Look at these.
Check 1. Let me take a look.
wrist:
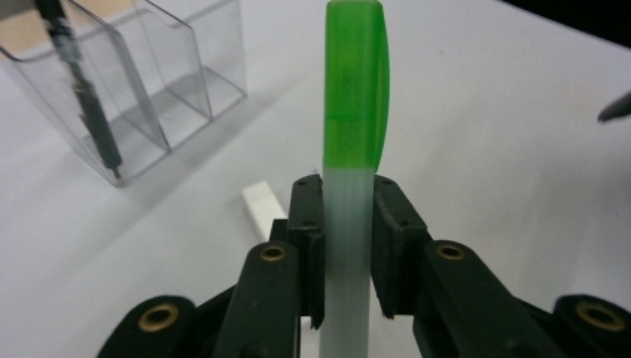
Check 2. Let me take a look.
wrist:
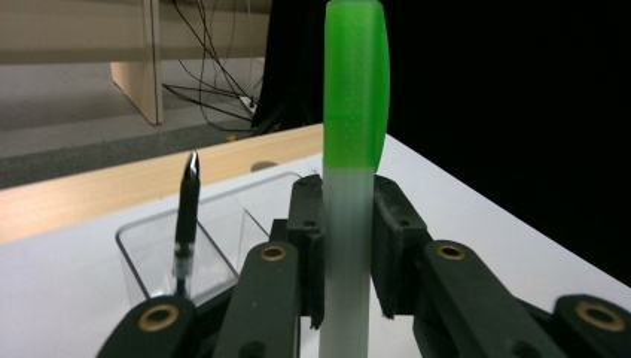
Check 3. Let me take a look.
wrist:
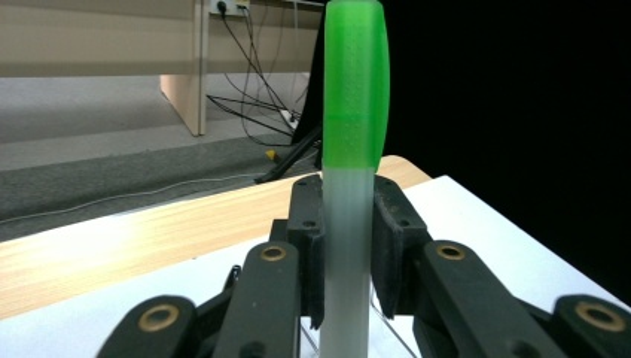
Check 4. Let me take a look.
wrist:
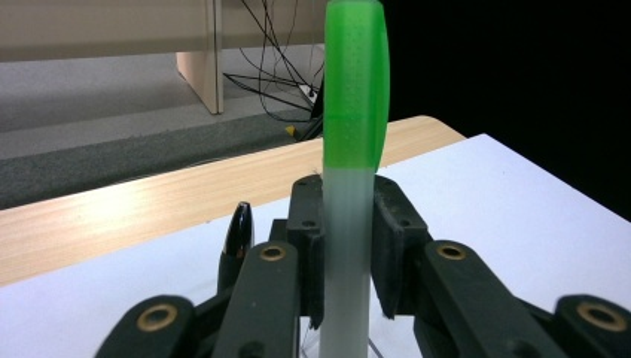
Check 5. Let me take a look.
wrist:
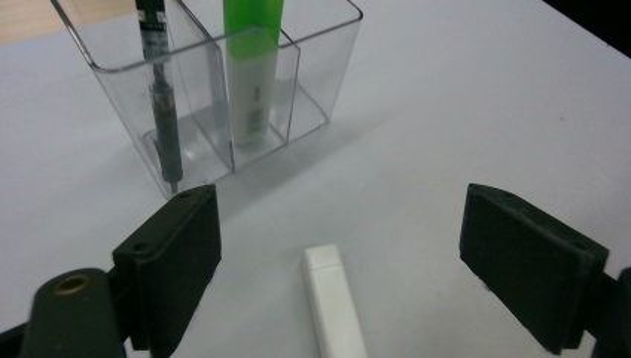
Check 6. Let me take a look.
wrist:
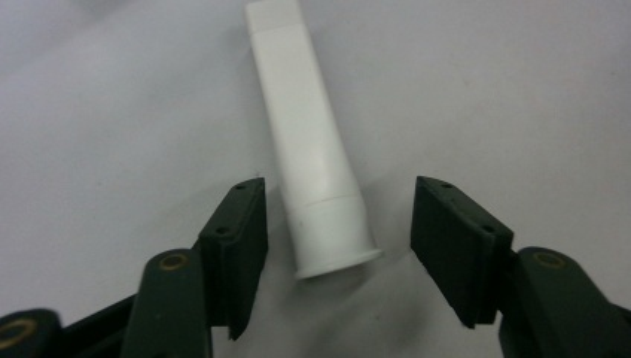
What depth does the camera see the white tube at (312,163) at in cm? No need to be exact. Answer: 9
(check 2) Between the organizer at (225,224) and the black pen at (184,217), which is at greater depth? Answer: organizer
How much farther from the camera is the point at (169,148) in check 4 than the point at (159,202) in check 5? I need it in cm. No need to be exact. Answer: 121
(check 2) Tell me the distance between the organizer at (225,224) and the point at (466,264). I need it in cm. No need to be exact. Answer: 19
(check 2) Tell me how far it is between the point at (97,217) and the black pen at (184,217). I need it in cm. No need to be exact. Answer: 17
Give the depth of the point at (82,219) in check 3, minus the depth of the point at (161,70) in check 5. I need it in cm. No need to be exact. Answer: 101
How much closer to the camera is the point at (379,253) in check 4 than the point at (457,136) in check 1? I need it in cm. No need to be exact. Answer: 19
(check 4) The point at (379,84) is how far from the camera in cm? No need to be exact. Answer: 9
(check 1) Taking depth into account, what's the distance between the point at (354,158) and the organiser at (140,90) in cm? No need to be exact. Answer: 15
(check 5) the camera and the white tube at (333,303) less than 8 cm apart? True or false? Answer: false
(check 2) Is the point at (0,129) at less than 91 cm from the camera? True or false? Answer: false
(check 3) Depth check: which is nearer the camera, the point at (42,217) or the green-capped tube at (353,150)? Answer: green-capped tube at (353,150)
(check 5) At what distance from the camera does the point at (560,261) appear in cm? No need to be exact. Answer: 6
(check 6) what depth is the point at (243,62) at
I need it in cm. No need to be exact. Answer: 12
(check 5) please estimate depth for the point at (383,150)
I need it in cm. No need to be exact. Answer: 24
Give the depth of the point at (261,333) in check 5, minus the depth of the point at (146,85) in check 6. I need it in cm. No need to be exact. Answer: 5
